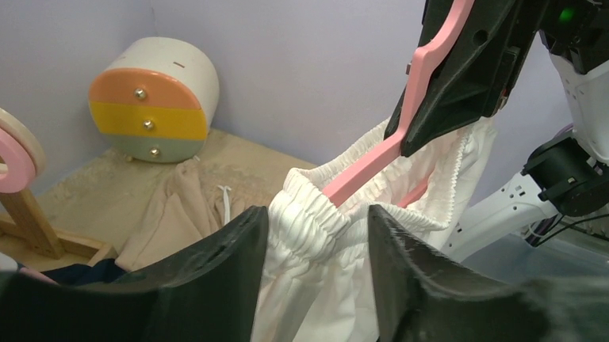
> Is the arm lined up on the waistband near (310, 219), give or take 3 centimetres? Return a boolean.
true
